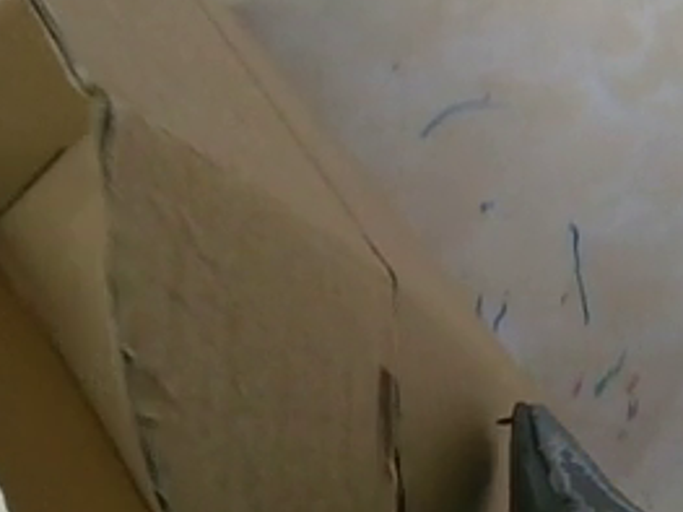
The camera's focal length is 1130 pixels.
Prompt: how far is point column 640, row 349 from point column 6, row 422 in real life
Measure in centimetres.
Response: 14.1 centimetres

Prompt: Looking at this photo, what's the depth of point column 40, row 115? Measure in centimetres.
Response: 30.9 centimetres

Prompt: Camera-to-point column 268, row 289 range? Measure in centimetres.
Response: 8.5 centimetres

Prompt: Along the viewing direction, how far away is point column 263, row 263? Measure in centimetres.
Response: 8.5 centimetres

